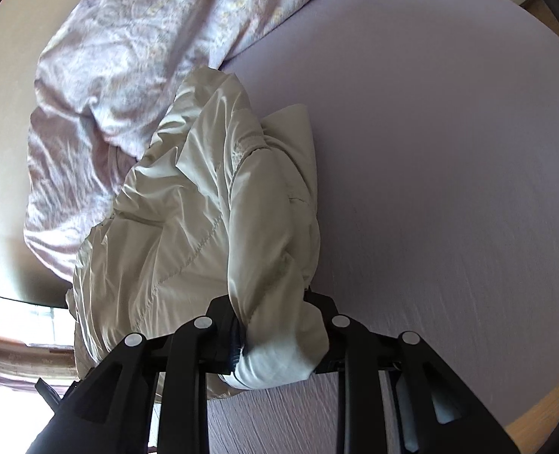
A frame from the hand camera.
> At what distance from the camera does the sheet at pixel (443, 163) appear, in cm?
approx. 11.1 cm
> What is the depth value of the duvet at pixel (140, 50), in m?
approx. 0.210 m
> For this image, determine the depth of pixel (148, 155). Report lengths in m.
approx. 0.185 m
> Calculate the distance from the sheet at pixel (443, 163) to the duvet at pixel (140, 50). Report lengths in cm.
approx. 37.2 cm
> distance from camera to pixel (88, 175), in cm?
approx. 32.4 cm
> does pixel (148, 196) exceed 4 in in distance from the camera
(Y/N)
Y
